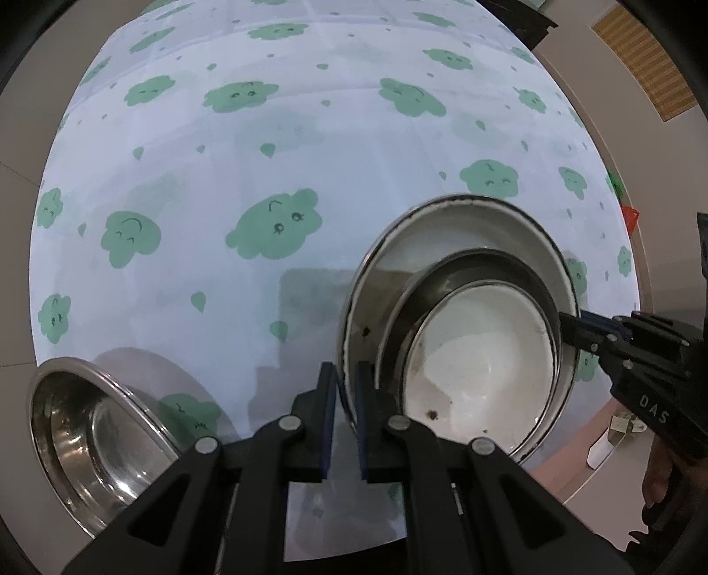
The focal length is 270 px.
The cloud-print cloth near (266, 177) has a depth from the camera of 172 mm.
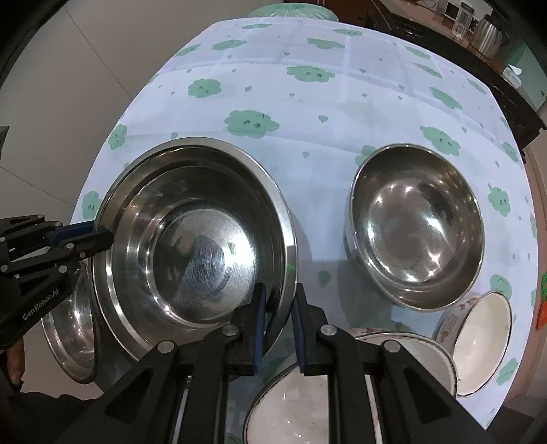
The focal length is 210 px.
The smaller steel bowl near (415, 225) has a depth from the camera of 148 mm.
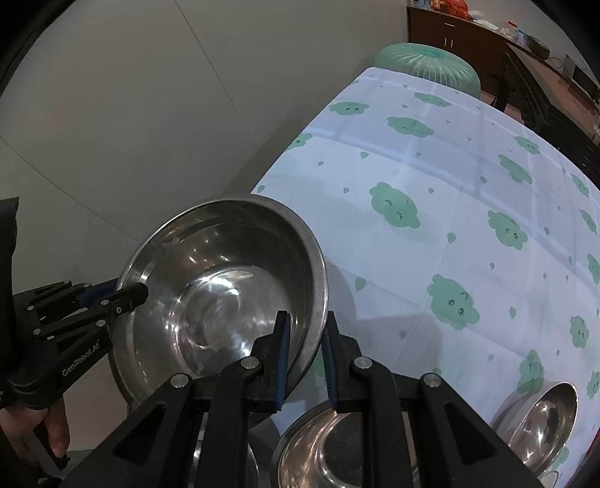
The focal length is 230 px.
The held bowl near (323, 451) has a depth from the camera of 170 mm.
